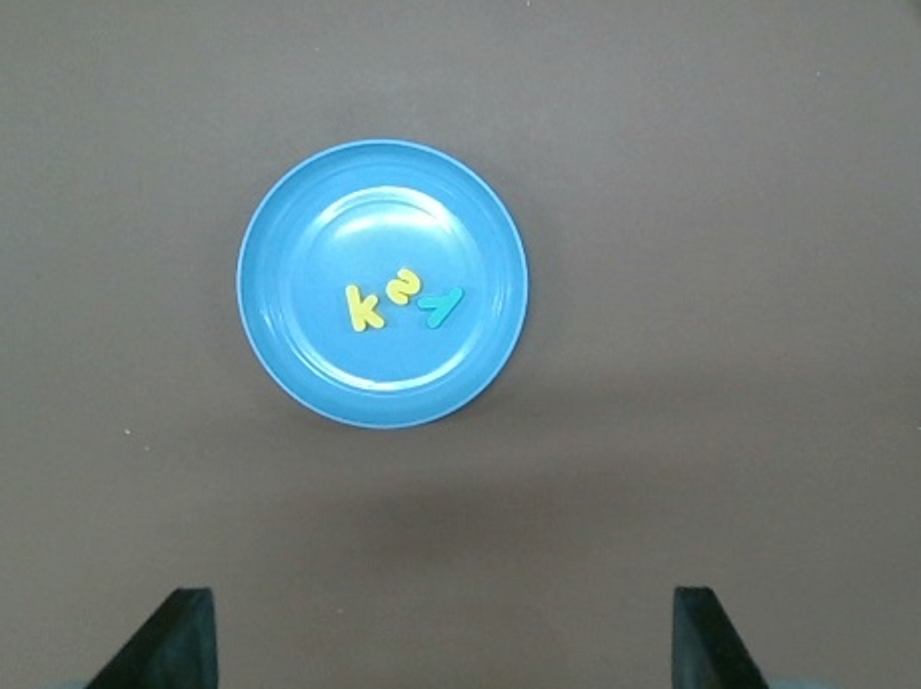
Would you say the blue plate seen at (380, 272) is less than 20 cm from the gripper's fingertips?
No

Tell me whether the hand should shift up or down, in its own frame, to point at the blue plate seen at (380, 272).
Up

